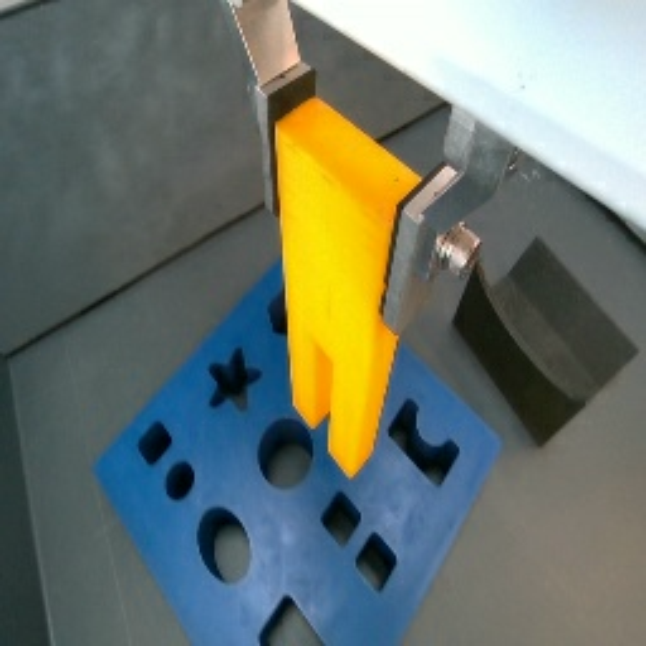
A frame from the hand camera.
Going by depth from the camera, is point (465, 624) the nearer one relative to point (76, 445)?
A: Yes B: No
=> A
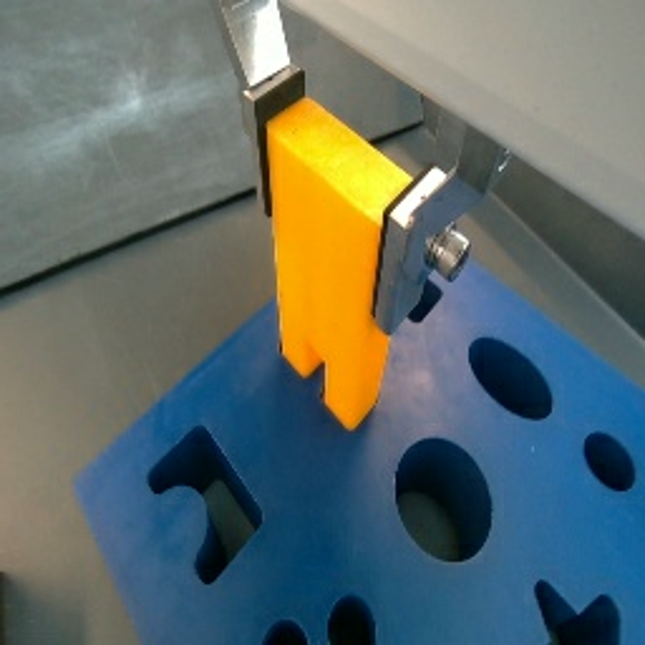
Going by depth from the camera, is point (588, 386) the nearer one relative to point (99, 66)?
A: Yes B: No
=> A
